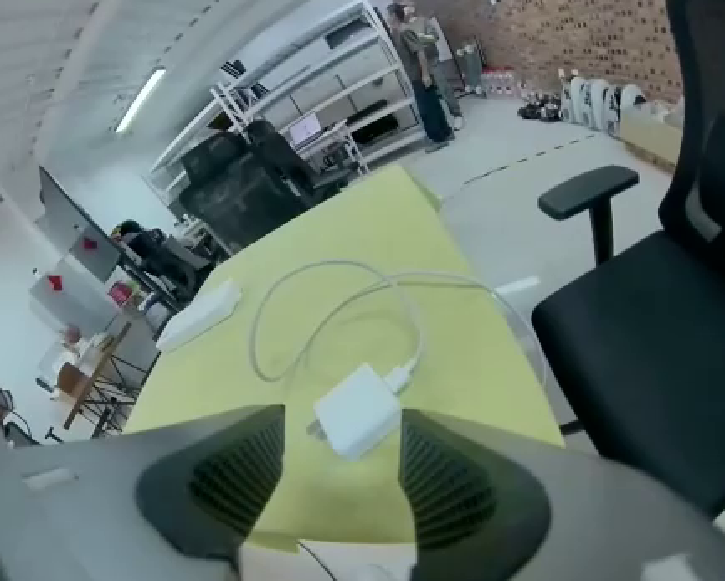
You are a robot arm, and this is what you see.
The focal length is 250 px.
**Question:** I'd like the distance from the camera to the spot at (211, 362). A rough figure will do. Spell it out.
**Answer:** Thirteen inches

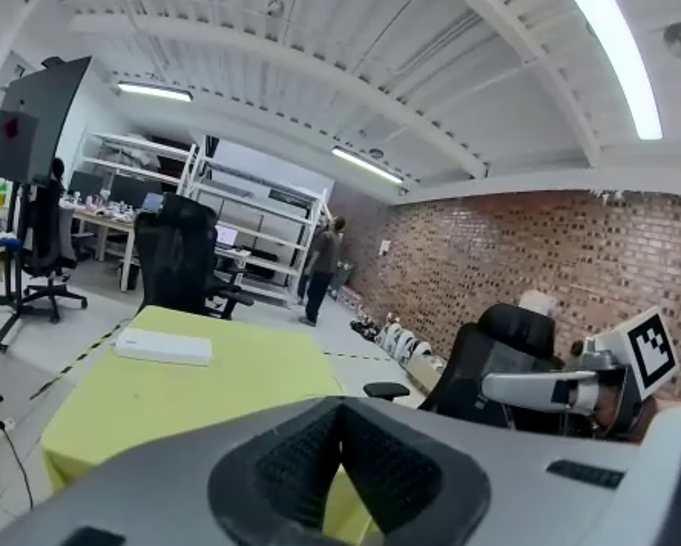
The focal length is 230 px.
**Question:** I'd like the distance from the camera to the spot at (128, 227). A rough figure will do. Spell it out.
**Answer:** Seventy-three inches

